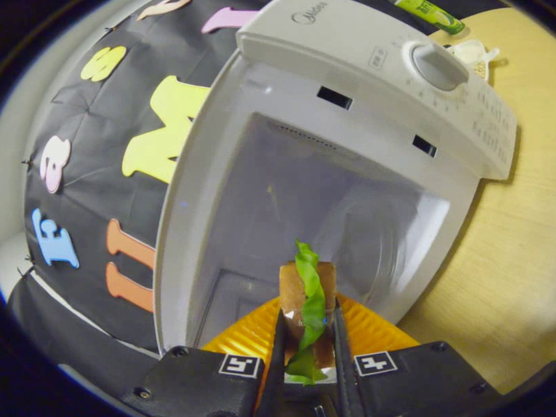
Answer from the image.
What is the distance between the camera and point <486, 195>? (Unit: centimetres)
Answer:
14.6
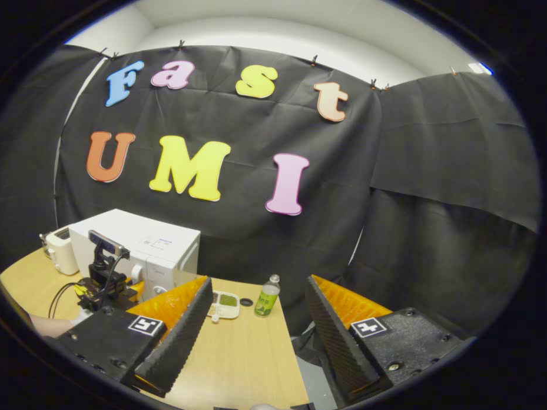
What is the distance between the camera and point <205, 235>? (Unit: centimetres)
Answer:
84.1
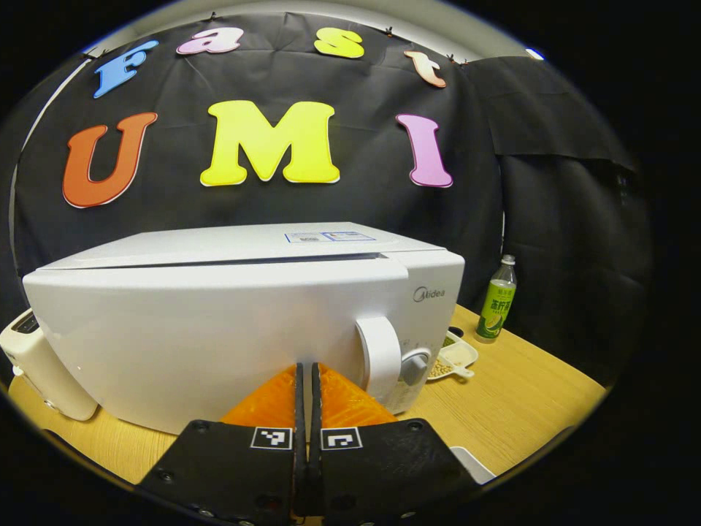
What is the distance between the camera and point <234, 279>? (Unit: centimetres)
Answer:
10.9
